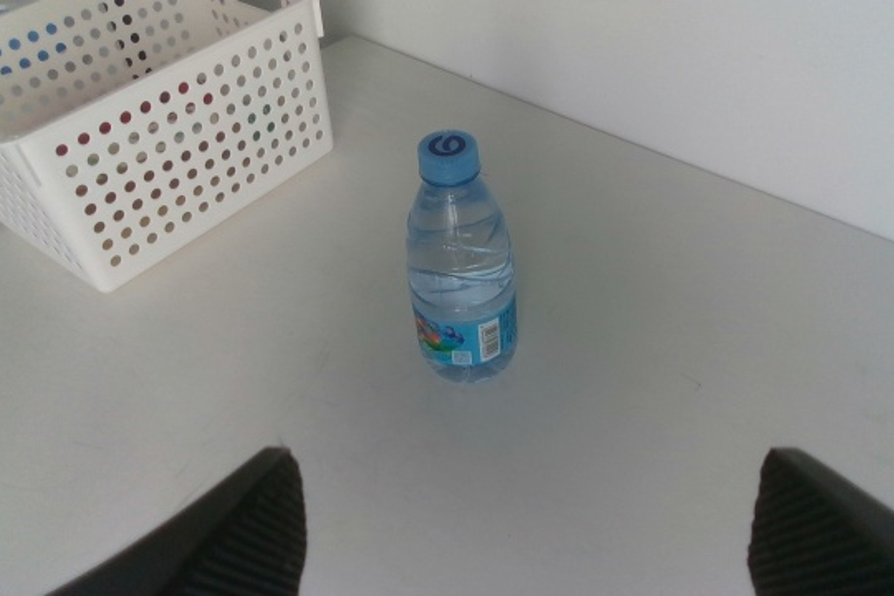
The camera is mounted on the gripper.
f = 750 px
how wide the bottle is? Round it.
roughly 6 cm
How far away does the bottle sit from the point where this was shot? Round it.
roughly 41 cm
